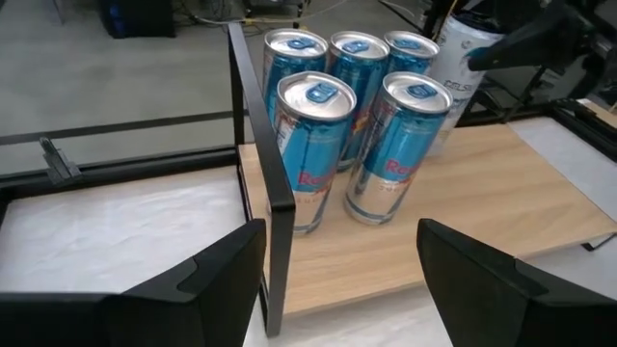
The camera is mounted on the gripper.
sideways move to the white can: 125 mm right
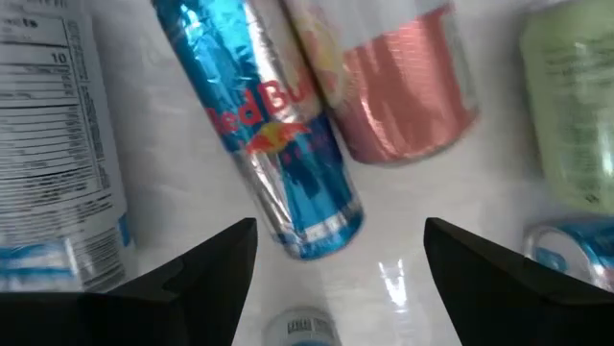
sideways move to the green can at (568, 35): 114 mm right
